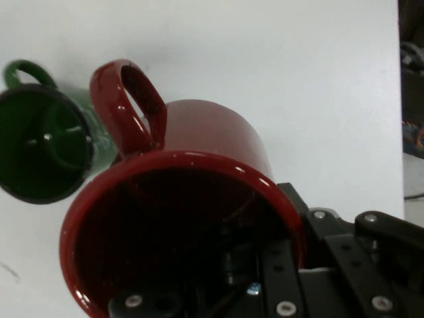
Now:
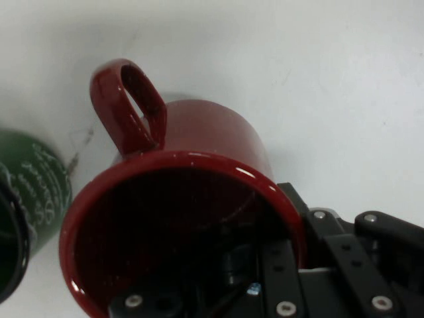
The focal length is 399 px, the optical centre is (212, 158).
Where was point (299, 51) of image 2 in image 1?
[284, 30]
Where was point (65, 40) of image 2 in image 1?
[116, 26]
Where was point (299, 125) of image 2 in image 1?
[285, 87]
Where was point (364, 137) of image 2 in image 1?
[335, 95]
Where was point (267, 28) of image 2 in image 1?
[260, 13]
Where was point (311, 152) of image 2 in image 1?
[295, 107]
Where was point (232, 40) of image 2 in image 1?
[234, 23]
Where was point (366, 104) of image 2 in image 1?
[336, 70]
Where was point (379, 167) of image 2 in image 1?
[348, 119]
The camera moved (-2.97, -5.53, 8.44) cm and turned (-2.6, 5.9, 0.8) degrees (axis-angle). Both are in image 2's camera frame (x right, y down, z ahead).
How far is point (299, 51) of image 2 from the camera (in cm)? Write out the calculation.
In image 1: (284, 30)
Lens distortion: small
Without the rotation = (284, 30) rotated by (2.6, -5.9, -0.8) degrees = (241, 11)
Disparity in x = 241 − 299 = -58 px
Pixels from centre = 241 − 212 = 29 px
Depth = (focal length × move right − pixels from centre × move ahead) ÷ disparity = (399 × (-2.97) − 29 × 8.44) ÷ (-58) = (-1185.03 − 244.76) ÷ (-58) = -1429.79 ÷ (-58) = 24.7 cm
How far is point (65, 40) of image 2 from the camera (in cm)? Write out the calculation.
In image 1: (116, 26)
Lens distortion: small
Without the rotation = (116, 26) rotated by (2.6, -5.9, -0.8) degrees = (67, 3)
Disparity in y = 3 − 40 = -37 px
Pixels from centre = 3 − 158 = -155 px
Depth = (focal length × move down − pixels from centre × move ahead) ÷ disparity = (399 × (-5.53) − (-155) × 8.44) ÷ (-37) = (-2206.47 − (-1308.2)) ÷ (-37) = -898.27 ÷ (-37) = 24.3 cm
